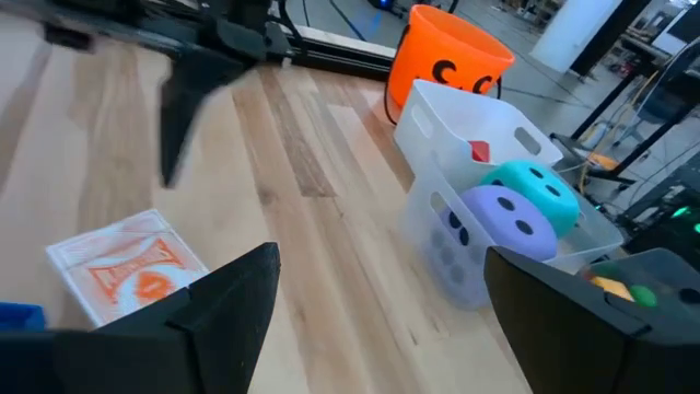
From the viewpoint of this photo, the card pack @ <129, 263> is 223 millimeters away.
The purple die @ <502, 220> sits 295 millimeters from the camera.
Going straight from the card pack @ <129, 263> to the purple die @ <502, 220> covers 277 millimeters.
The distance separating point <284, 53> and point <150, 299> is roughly 415 millimeters.
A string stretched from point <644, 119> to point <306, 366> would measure 4156 millimeters.
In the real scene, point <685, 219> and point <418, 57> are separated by 2740 millimeters, point to point.
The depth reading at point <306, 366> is 237 millimeters.
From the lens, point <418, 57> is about 516 millimeters away.
